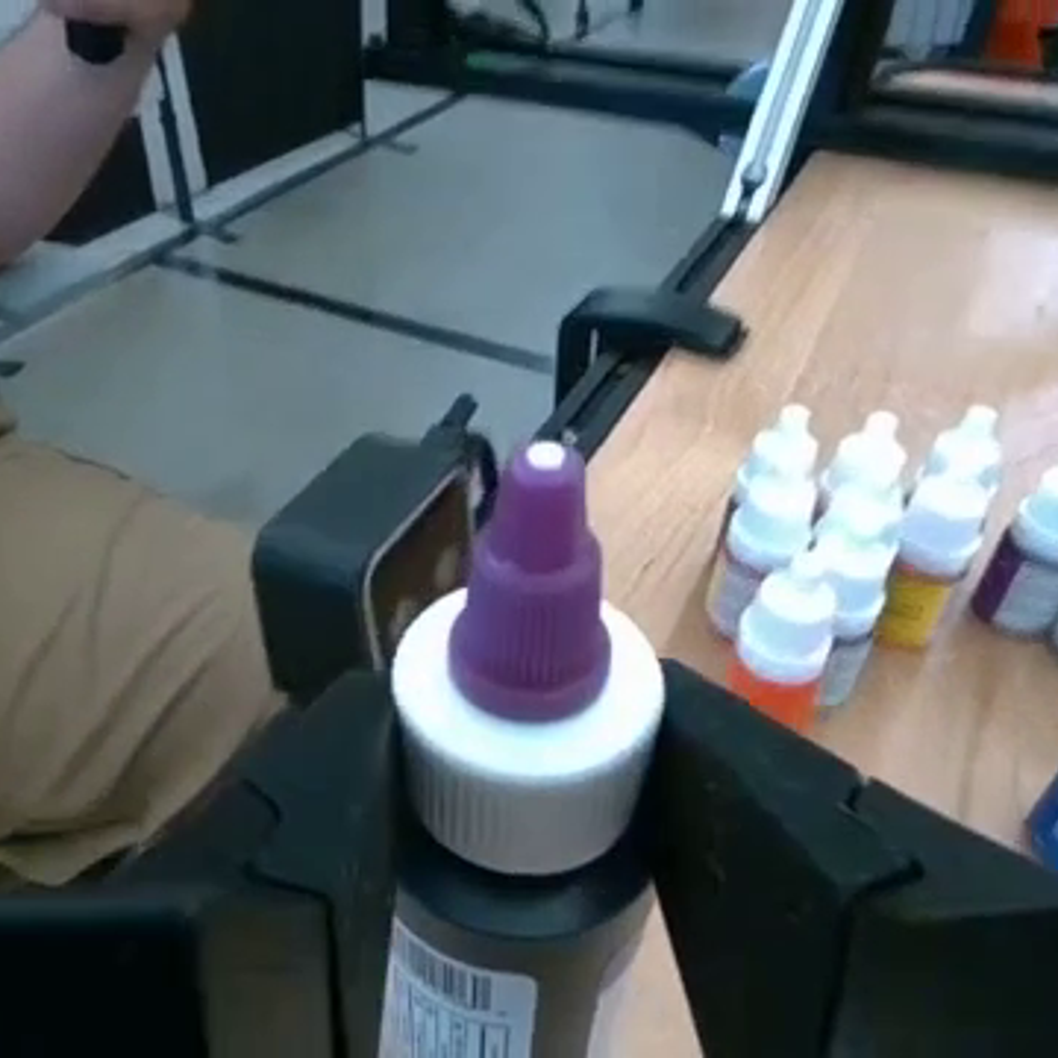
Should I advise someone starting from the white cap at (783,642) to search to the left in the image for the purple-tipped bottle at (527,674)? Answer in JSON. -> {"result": "yes"}
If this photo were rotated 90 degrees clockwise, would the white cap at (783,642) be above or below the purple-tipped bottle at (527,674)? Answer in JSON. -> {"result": "below"}
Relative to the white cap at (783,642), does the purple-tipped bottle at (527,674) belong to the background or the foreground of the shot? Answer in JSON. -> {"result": "the foreground"}
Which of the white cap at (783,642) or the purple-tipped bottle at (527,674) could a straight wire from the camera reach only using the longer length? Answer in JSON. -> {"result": "the white cap"}
